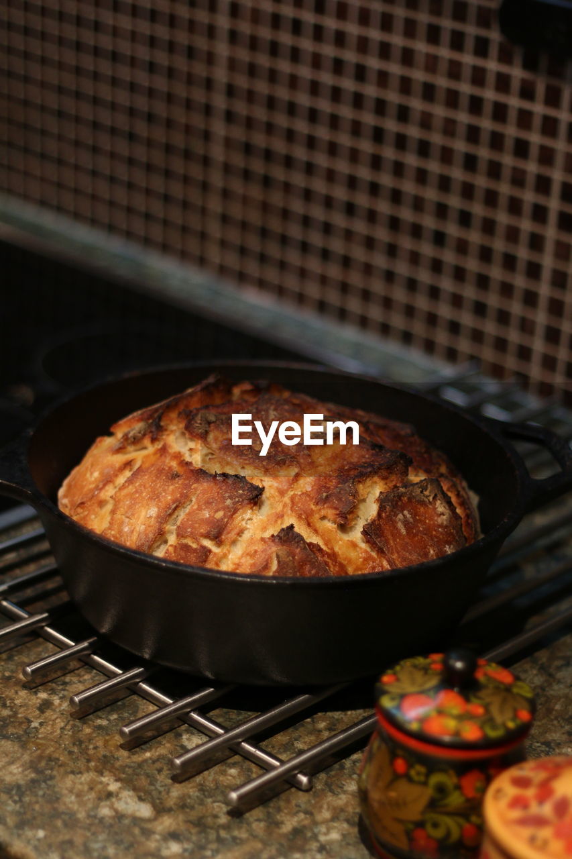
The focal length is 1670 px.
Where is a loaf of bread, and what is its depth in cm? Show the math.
Location: (268, 493)
Edges: (72, 472), (474, 507)
Size in pixels = √((474 - 72)² + (507 - 472)²) = 404 px
True size ≈ 21.5 cm
Distance from the camera = focal length · true size / size in pixels = 1670 · 21.5 / 404 = 88.9 cm
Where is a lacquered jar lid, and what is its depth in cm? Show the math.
Location: (454, 700)
Edges: (375, 690), (534, 711)
Size in pixels = √((534 - 375)² + (711 - 690)²) = 160 px
True size ≈ 7.0 cm
Distance from the camera = focal length · true size / size in pixels = 1670 · 7.0 / 160 = 73.1 cm
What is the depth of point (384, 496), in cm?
88.3
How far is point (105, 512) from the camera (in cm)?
90.4
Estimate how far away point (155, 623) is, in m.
0.846
